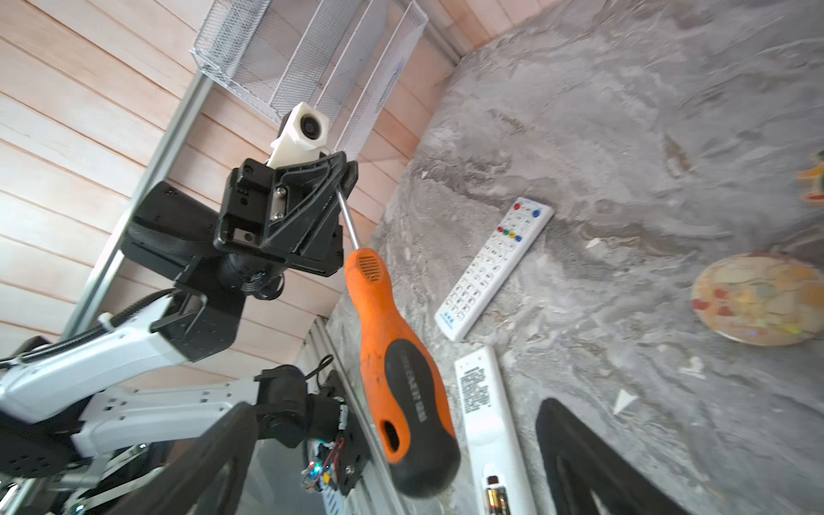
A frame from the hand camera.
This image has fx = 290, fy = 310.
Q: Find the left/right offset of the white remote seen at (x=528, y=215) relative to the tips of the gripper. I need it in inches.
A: Right by 6.3in
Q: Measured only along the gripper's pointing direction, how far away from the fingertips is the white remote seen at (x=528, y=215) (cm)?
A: Around 25.2cm
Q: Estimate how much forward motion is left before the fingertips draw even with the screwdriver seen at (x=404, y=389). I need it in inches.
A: Around 0.3in
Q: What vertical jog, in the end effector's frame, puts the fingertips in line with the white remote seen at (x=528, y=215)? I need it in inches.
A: Down by 1.0in
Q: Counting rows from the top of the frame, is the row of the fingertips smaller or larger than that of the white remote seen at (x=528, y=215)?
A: Larger
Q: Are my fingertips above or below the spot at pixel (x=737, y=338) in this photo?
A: Below
